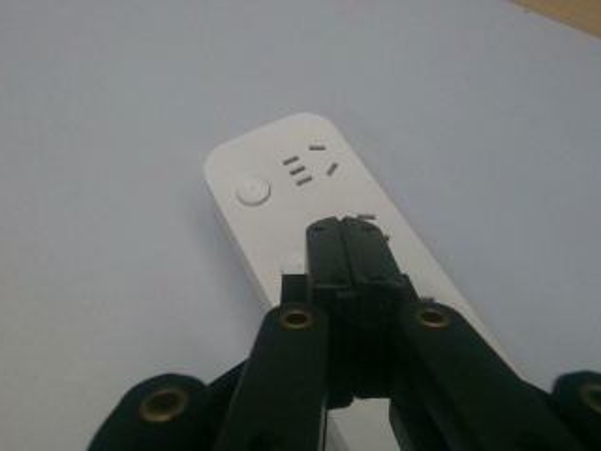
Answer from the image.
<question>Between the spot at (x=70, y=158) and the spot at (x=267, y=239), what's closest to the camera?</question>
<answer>The spot at (x=267, y=239)</answer>
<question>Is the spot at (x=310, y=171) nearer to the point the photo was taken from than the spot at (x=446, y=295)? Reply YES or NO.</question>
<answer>NO</answer>
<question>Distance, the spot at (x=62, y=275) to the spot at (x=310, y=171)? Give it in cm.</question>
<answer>12.7 centimeters</answer>
